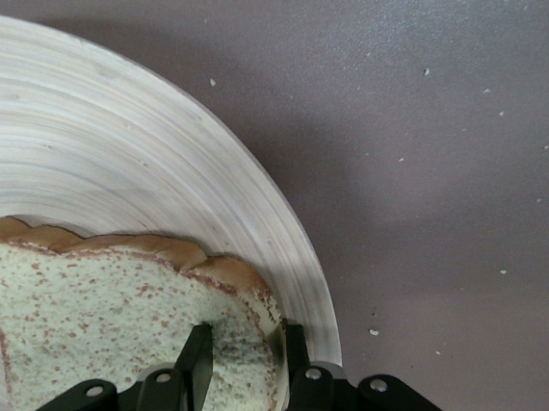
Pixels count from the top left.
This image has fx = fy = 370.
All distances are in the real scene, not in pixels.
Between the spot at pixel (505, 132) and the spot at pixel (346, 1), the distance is 3.7 inches.
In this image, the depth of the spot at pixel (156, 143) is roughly 5.7 inches.
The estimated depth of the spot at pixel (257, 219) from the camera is 5.8 inches.
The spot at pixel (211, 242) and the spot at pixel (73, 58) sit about 3.4 inches from each other.
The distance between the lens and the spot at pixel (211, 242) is 6.3 inches.
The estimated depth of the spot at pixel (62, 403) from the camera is 4.0 inches.
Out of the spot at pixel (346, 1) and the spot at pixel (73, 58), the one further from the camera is the spot at pixel (346, 1).
